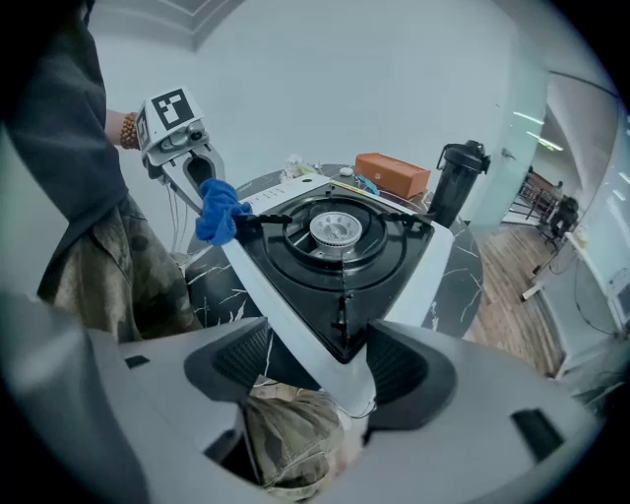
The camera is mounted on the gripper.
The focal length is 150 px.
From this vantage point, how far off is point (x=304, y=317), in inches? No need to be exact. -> 5in
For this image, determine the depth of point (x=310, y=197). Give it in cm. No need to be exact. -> 25cm
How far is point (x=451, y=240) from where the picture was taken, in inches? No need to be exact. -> 7in
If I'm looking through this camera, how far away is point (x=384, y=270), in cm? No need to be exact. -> 14cm
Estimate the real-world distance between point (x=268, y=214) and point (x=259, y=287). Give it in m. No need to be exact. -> 0.13m
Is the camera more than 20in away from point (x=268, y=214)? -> no
